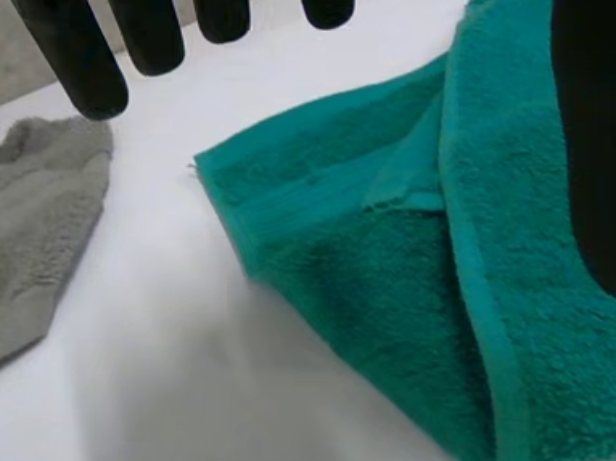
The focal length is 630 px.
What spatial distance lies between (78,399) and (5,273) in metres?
0.09

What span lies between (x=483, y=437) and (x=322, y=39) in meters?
0.38

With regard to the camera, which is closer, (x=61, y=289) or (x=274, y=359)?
(x=274, y=359)

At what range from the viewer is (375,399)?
0.599 ft

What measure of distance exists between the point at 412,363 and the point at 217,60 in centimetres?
39.7

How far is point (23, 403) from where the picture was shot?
0.747ft

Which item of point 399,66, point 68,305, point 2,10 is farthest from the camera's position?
point 2,10

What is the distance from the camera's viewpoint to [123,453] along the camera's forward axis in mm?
194

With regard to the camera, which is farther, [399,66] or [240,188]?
[399,66]

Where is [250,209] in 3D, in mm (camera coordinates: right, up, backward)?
(-26, 10, -286)

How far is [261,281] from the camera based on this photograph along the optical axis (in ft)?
0.81

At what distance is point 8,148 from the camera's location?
1.387 feet

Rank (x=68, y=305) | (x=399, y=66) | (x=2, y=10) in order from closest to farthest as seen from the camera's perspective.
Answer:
(x=68, y=305)
(x=399, y=66)
(x=2, y=10)

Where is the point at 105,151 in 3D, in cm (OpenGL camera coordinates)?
(-12.5, 4.9, -39.2)

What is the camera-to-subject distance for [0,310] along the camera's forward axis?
0.843ft

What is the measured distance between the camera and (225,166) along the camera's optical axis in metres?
0.32

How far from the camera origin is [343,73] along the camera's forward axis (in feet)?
1.33

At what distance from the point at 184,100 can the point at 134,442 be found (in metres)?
0.31

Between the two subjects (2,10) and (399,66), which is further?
(2,10)

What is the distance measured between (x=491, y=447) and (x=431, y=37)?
31.7 cm

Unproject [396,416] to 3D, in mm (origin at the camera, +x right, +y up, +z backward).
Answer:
(25, -52, -175)

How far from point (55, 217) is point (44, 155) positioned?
119 mm

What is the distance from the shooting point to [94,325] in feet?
0.83
